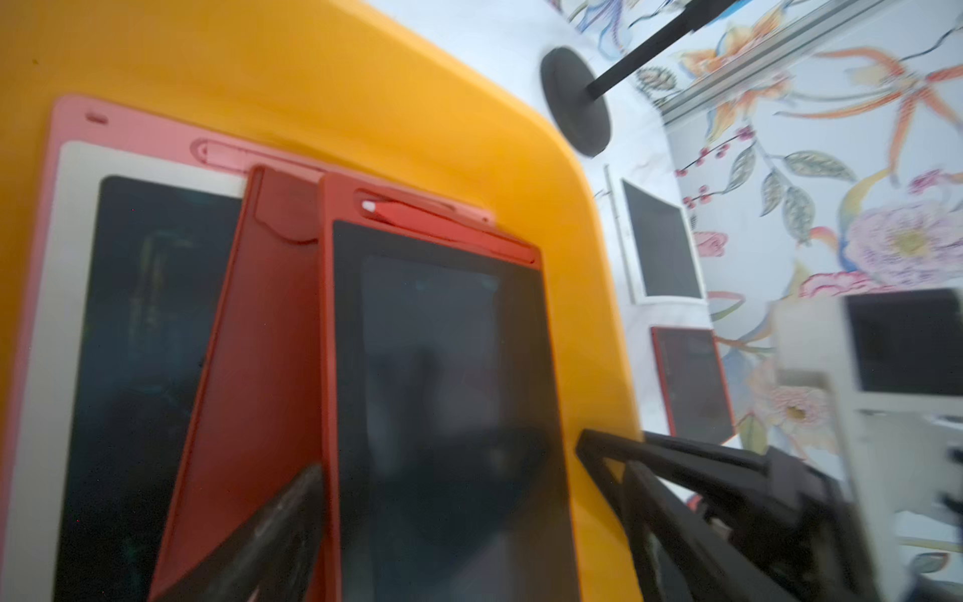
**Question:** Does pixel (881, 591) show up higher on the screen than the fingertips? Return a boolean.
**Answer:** false

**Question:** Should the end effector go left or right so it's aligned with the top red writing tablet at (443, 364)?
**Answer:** left

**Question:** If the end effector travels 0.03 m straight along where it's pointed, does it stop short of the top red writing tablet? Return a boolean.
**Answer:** true

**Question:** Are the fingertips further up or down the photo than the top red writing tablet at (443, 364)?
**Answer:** down

